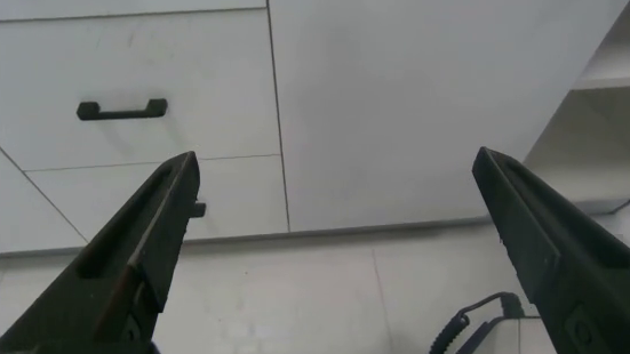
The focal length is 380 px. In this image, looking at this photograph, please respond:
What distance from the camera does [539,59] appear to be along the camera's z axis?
447mm

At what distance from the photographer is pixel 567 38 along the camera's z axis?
428mm

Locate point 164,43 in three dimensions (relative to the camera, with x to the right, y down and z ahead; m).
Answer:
(-0.157, -0.138, 0.384)

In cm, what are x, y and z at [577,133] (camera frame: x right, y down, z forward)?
(60.1, -10.1, 85.5)

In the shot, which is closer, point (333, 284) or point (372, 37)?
point (372, 37)

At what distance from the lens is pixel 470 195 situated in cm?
65.2

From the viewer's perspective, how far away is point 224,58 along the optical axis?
15.90 inches

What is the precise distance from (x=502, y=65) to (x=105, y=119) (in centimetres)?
47.4

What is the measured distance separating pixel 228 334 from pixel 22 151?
0.44m

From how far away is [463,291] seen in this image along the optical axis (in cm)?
73.5

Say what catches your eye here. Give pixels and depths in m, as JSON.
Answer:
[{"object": "drawers", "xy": [118, 85], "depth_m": 0.416}]

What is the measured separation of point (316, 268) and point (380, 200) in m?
0.22

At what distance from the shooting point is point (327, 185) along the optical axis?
59.3 centimetres

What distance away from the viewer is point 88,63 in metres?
0.39

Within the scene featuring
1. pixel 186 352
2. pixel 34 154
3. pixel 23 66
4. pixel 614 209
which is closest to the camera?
pixel 23 66

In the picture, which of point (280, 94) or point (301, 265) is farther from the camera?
point (301, 265)

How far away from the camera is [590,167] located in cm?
79.8

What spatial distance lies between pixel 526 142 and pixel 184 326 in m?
0.66
